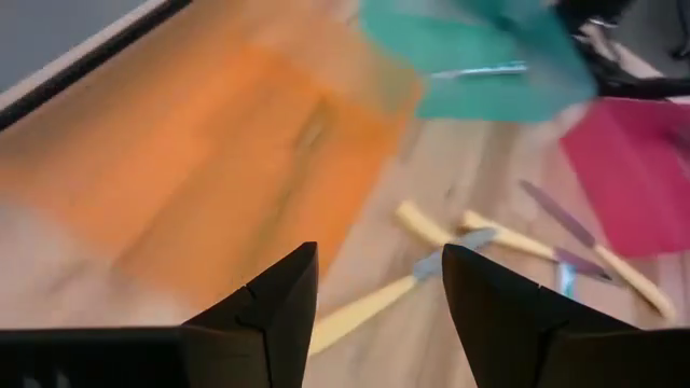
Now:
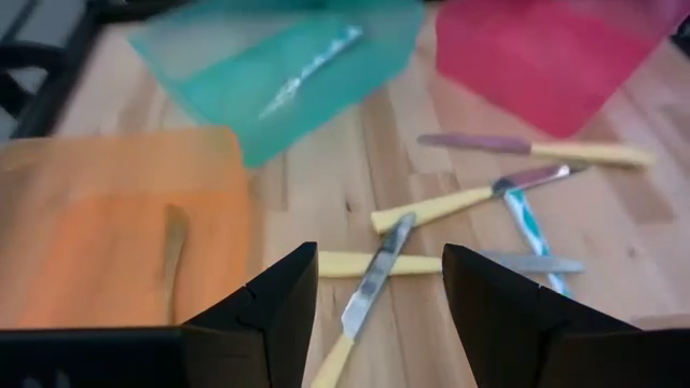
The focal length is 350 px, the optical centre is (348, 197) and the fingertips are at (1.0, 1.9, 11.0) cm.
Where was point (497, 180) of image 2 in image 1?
[559, 249]
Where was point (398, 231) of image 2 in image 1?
[477, 235]
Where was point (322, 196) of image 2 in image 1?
[435, 172]
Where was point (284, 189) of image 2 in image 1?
[412, 144]
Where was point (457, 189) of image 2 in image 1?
[531, 236]
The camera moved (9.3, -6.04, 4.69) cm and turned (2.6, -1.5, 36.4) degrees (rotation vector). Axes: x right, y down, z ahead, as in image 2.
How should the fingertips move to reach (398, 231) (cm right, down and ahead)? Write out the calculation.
In image 1: (477, 235)
Lens distortion: small
Without the rotation = (477, 235) rotated by (-2.6, 1.5, -36.4) degrees = (489, 163)
Parallax in x = 489 - 398 = 91 px
Pixels from centre = 489 - 348 = 141 px
Depth = (focal length * move right - pixels from centre * move ahead) / parallax = (350 * 9.3 - 141 * 4.69) / 91 = (3255 - 661.29) / 91 = 2593.71 / 91 = 28.5 cm
Right of the camera = (x - centre x) * depth / focal length = (398 - 348) * 28.5 / 350 = 4.1 cm
Down from the camera = (y - centre y) * depth / focal length = (231 - 197) * 28.5 / 350 = 2.8 cm
From the fingertips = (right, down, depth) - fingertips = (4.1, 2.8, 28.5) - (1.0, 1.9, 11.0) = (3.1, 0.9, 17.5) cm
Between the fingers? no
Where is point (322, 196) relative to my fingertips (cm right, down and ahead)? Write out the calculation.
In image 1: (435, 172)
Lens distortion: small
Without the rotation = (435, 172) rotated by (-2.6, 1.5, -36.4) degrees = (417, 137)
Parallax in x = 417 - 322 = 95 px
Pixels from centre = 417 - 348 = 69 px
Depth = (focal length * move right - pixels from centre * move ahead) / parallax = (350 * 9.3 - 69 * 4.69) / 95 = (3255 - 323.61) / 95 = 2931.39 / 95 = 30.9 cm
Right of the camera = (x - centre x) * depth / focal length = (322 - 348) * 30.9 / 350 = -2.3 cm
Down from the camera = (y - centre y) * depth / focal length = (196 - 197) * 30.9 / 350 = -0.1 cm
From the fingertips = (right, down, depth) - fingertips = (-2.3, -0.1, 30.9) - (1.0, 1.9, 11.0) = (-3.3, -2.0, 19.9) cm
Between the fingers? no
